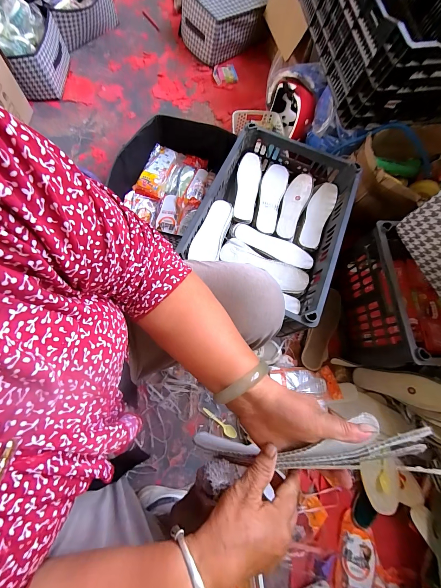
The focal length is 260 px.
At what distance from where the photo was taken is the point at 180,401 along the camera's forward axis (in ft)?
2.50

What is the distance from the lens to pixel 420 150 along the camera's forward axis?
85.6 cm

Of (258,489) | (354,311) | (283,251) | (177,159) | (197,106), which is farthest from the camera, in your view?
(197,106)

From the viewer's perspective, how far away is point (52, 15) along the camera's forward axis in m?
0.95

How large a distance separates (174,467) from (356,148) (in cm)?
105.7

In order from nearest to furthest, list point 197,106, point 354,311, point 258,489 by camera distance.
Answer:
point 258,489 → point 354,311 → point 197,106

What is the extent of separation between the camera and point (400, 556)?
2.490 ft

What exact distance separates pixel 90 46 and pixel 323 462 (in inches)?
72.45

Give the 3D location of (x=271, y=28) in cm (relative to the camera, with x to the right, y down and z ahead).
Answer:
(22.2, -118.9, 106.1)

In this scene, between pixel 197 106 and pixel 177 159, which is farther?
pixel 197 106

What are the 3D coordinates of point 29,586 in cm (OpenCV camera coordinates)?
(-16.8, 25.0, 24.6)

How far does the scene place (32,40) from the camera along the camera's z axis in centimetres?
91.9

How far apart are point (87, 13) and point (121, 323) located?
1668mm

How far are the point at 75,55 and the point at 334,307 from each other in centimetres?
168.7

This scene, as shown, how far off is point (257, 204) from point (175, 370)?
52.9 cm

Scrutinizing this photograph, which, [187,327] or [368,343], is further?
[368,343]

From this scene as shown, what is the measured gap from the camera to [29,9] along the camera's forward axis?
88.9cm

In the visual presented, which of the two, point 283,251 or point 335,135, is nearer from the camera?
point 283,251

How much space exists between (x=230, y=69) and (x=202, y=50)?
16.8 cm

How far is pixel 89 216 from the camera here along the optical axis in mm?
199

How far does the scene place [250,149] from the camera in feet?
2.50

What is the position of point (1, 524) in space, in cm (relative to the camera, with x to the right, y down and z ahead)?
(-14.9, 15.3, 18.4)

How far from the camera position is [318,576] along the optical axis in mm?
710
